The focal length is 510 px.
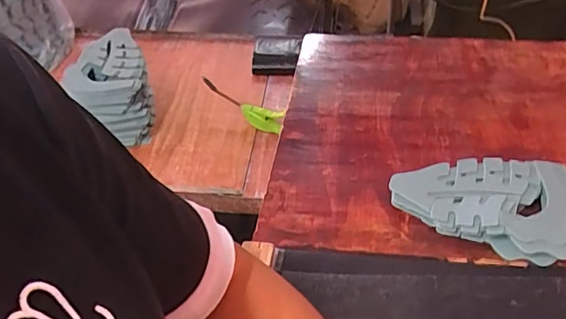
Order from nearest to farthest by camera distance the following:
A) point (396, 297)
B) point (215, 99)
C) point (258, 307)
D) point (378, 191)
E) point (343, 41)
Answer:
point (258, 307), point (396, 297), point (378, 191), point (343, 41), point (215, 99)

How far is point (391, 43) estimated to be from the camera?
2.598ft

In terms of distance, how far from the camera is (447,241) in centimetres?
53.3

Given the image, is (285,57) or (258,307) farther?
(285,57)

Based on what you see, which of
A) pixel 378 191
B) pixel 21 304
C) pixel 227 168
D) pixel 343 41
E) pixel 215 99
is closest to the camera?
pixel 21 304

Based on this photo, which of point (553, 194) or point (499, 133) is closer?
point (553, 194)

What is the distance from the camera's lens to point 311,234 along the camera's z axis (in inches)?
21.78

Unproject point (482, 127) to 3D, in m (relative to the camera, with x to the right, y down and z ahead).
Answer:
(0.254, -0.041, 0.641)

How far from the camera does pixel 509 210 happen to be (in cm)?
52.9

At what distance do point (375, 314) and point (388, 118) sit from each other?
298 mm

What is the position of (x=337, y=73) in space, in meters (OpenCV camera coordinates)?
(0.081, -0.127, 0.759)

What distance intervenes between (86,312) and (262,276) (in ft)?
0.530

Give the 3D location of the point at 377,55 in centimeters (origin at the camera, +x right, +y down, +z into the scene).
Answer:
(14.4, -15.7, 78.0)

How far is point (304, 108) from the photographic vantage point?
2.351ft

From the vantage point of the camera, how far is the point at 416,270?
501 millimetres

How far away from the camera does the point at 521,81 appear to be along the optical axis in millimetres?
702

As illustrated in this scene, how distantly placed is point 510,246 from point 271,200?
0.863 feet

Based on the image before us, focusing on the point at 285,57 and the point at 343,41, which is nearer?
the point at 343,41

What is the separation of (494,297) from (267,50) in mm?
813

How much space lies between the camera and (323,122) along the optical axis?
68.3 cm

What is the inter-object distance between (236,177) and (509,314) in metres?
0.557

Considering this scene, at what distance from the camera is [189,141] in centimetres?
100.3

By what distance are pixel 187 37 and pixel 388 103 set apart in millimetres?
685
